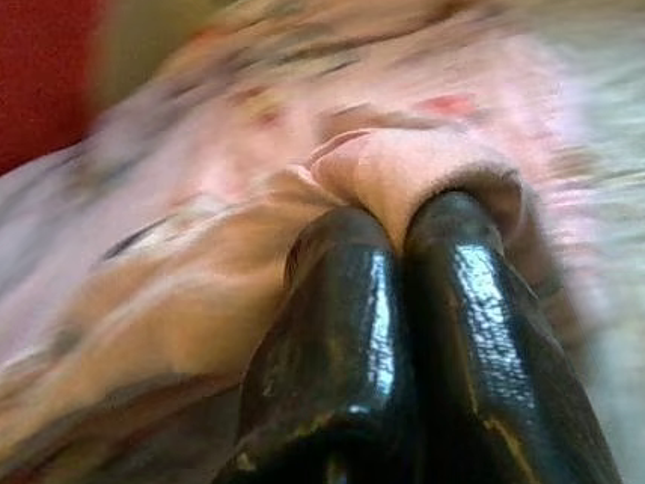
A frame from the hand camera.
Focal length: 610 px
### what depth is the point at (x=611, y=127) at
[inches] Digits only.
33.7

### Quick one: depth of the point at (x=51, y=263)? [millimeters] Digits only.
619

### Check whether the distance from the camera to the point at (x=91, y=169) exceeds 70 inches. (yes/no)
No

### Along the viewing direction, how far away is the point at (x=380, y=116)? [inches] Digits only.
34.1

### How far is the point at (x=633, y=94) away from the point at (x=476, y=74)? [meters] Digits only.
0.255

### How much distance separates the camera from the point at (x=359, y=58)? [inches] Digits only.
41.3

